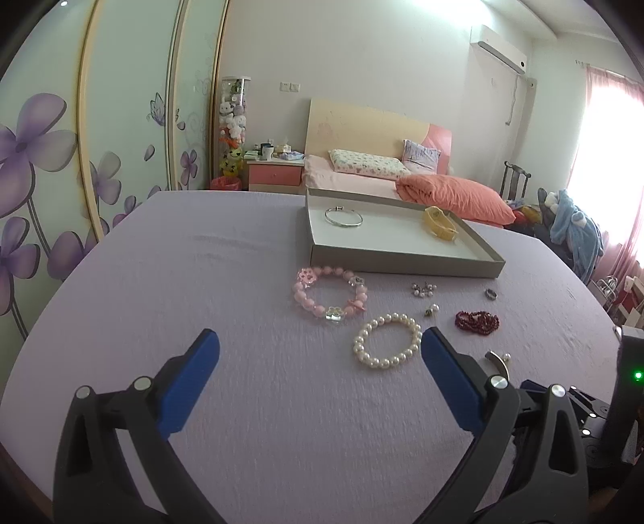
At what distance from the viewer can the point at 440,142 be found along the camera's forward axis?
2.116 m

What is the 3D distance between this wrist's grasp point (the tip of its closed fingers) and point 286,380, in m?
0.082

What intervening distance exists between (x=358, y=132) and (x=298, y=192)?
800 mm

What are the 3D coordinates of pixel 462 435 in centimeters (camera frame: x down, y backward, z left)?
(14.4, -14.4, -11.8)

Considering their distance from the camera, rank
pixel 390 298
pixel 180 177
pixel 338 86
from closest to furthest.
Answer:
pixel 390 298 → pixel 180 177 → pixel 338 86

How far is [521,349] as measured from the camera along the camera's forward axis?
0.224 metres

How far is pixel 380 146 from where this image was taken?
2.118 meters

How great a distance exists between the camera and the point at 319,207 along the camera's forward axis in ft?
1.485

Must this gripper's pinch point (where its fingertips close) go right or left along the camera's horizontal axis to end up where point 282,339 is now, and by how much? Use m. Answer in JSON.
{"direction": "left", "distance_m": 0.034}

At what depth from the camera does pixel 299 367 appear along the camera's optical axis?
0.192m

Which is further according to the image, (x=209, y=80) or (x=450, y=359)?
(x=209, y=80)

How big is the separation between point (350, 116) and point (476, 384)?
7.648 feet

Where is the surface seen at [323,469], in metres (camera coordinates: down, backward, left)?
(0.139, -0.123, -0.001)

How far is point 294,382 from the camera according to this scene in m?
0.180

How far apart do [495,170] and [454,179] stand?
1.860m

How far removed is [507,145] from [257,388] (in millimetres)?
3546

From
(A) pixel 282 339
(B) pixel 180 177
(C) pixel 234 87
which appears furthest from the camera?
(C) pixel 234 87

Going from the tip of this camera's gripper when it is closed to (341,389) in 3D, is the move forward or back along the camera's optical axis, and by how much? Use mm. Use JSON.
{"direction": "forward", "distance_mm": 49}

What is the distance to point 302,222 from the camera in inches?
15.86

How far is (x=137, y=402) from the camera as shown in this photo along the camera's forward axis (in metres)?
0.051

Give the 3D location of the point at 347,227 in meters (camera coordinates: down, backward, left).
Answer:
(-0.058, -0.406, -0.045)

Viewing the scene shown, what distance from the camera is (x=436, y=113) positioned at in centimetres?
199.9

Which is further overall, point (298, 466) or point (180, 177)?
point (180, 177)

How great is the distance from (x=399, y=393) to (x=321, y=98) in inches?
90.90

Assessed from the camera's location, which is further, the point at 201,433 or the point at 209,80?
the point at 209,80

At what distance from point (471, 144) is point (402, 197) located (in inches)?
63.82

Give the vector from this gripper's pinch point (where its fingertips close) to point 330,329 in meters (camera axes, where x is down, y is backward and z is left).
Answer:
(0.029, -0.100, -0.009)
